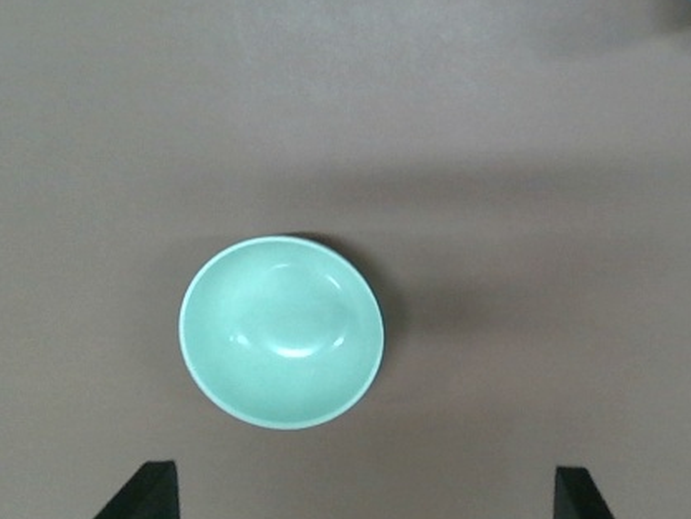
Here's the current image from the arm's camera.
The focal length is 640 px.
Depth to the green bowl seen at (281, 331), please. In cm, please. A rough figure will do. About 48 centimeters.
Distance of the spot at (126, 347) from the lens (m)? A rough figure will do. I'd estimate 0.51 meters.
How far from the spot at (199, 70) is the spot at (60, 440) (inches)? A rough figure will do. Around 12 inches.
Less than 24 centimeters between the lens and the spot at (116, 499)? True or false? true
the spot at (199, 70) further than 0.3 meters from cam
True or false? true
